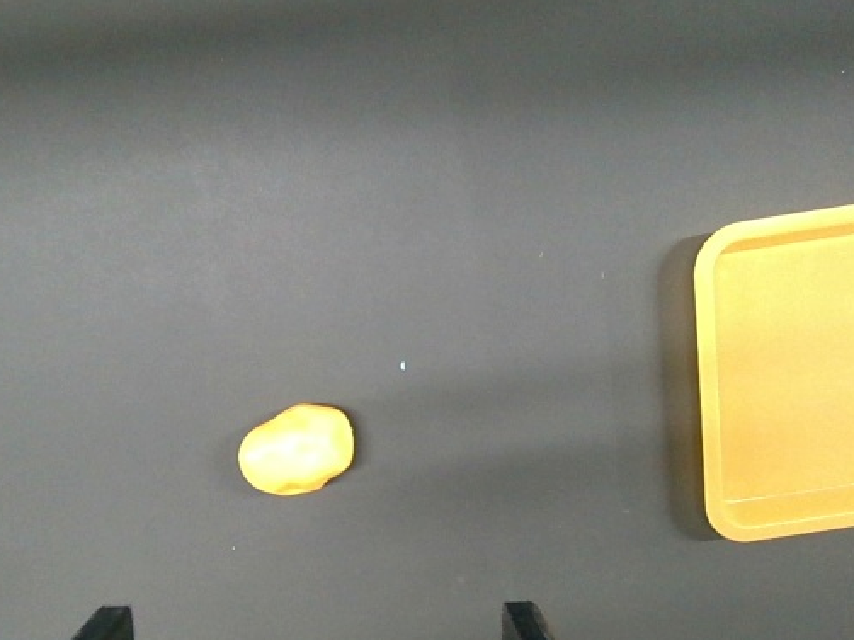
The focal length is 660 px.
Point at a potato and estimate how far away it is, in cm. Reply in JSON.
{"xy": [298, 450], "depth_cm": 52.0}
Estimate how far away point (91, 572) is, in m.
0.588
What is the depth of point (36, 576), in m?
0.589
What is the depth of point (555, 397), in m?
0.556
